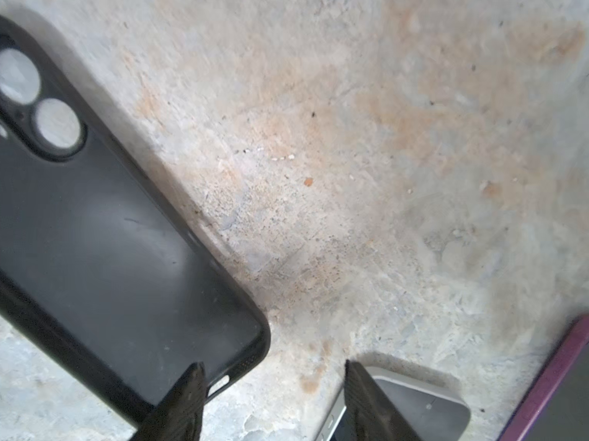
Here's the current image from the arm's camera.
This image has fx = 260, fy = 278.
[request] What distance is the black soft phone case seen at (74, 222) from the robot's fingertips in centimetres? Just the number.
[reply] 9.4
